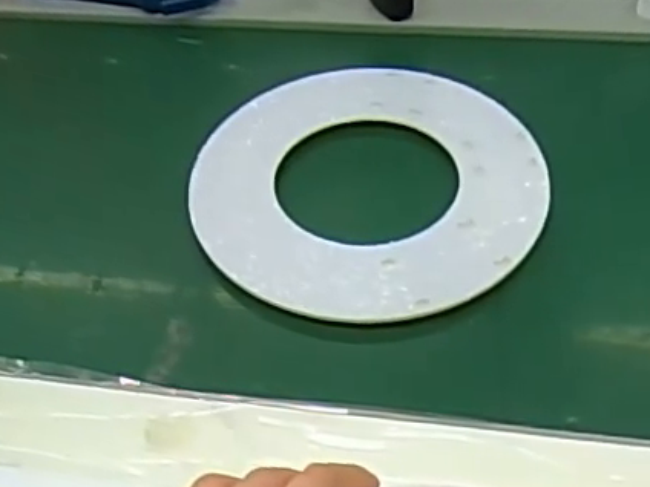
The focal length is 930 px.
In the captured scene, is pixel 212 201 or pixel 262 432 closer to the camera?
pixel 262 432

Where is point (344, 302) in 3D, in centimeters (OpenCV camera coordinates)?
(0.9, 2.9, 45.9)

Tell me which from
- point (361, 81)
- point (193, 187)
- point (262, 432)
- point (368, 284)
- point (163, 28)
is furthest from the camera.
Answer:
point (163, 28)

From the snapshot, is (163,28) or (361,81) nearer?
(361,81)

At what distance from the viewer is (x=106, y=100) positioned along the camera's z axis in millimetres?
616

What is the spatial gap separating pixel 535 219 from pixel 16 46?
0.37 m

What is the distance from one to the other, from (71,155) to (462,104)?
0.25 m

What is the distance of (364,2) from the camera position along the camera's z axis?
0.63 metres

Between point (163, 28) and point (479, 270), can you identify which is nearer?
point (479, 270)

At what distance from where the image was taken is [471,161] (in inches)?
20.48

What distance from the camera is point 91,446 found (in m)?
0.41

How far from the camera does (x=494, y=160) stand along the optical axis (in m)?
0.52

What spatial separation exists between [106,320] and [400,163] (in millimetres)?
197

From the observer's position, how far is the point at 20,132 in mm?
601

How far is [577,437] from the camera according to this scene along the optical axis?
0.41 metres

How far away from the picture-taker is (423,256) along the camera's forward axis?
0.47 meters

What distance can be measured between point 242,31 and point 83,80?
0.11 m

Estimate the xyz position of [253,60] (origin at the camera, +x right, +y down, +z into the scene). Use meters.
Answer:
(-0.048, -0.123, 0.619)

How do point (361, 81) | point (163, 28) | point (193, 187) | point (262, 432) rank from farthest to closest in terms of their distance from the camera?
point (163, 28) → point (361, 81) → point (193, 187) → point (262, 432)

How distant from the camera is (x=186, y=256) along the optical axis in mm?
495

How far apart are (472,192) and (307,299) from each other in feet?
0.37

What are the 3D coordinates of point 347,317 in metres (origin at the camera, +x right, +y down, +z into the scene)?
(0.011, 0.036, 0.456)

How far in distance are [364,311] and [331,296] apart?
0.02 meters
